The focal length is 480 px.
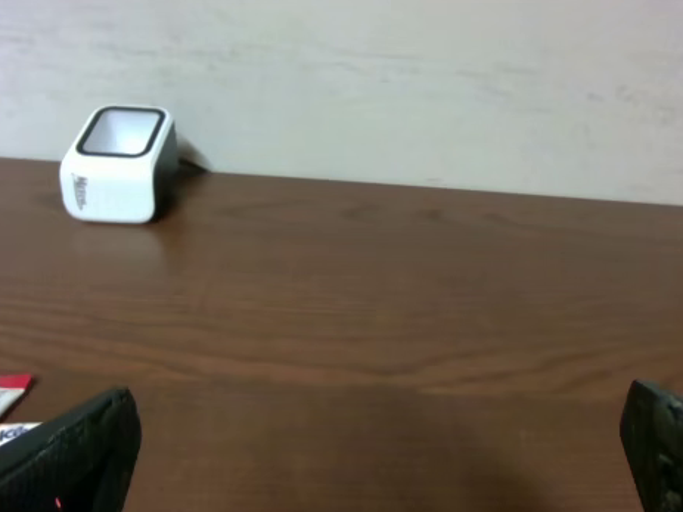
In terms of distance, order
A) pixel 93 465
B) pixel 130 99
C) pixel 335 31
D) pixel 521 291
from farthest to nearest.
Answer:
pixel 130 99
pixel 335 31
pixel 521 291
pixel 93 465

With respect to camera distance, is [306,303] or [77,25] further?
[77,25]

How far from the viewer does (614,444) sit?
0.282 m

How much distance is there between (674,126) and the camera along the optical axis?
0.537m

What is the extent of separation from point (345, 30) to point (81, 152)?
29.4 cm

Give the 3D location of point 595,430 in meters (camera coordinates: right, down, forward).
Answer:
(0.160, 0.110, 0.291)

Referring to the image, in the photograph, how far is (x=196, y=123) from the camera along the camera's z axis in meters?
0.577

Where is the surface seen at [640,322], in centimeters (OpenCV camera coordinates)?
(25.1, 5.6, 38.4)

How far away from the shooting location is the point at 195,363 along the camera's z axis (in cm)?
33.1

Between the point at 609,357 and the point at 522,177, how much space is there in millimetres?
296

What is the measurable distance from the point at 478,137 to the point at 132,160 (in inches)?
14.90

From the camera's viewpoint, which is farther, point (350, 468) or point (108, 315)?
point (108, 315)

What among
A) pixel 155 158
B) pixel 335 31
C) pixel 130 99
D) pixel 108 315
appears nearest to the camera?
pixel 108 315

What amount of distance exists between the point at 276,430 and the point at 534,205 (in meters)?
0.424

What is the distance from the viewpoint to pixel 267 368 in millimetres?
330

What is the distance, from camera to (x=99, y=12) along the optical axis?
0.522m

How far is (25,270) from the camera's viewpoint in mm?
414

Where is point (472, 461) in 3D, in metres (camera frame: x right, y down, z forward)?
(0.076, 0.118, 0.272)

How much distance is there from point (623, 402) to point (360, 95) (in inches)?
15.97

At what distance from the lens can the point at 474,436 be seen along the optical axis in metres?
0.286

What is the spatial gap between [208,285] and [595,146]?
47.0 centimetres

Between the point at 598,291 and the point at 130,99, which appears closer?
the point at 598,291

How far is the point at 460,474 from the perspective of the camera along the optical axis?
0.264m
